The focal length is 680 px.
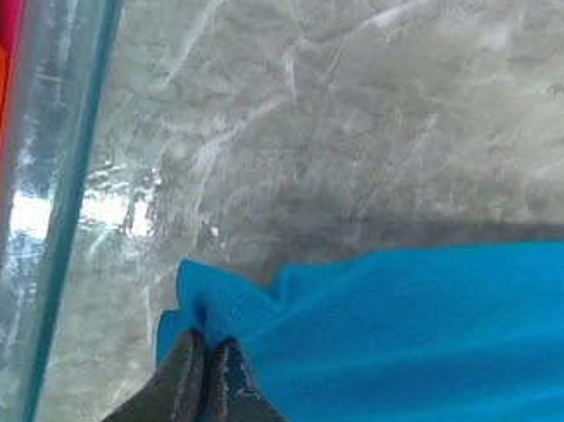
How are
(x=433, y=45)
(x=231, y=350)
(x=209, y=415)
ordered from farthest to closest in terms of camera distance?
(x=433, y=45), (x=231, y=350), (x=209, y=415)

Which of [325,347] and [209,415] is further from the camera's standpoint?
[325,347]

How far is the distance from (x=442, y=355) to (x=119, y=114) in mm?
117

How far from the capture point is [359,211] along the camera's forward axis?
203 mm

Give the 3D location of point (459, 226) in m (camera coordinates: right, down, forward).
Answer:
(0.053, 0.005, 0.207)

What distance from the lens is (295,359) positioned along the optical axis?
0.190m

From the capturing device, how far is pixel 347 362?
0.639 feet

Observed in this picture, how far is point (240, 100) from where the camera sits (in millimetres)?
191

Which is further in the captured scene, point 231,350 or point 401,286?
point 401,286

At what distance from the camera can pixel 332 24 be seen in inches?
7.39

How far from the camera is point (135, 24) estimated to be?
0.602ft

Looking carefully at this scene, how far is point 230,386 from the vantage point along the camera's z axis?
107 millimetres

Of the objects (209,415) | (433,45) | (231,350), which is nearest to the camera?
(209,415)

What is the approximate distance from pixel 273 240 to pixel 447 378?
0.067 meters

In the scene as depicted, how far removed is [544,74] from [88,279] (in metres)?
0.144

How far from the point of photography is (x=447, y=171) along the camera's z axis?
0.662 feet

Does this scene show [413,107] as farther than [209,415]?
Yes

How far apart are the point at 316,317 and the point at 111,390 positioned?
7.5 centimetres

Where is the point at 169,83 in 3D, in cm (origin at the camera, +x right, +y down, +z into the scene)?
(-3.1, -3.5, 18.8)

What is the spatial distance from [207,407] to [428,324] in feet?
0.360

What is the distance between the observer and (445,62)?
19.3 cm

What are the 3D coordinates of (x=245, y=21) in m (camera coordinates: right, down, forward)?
(-0.010, -0.051, 0.186)
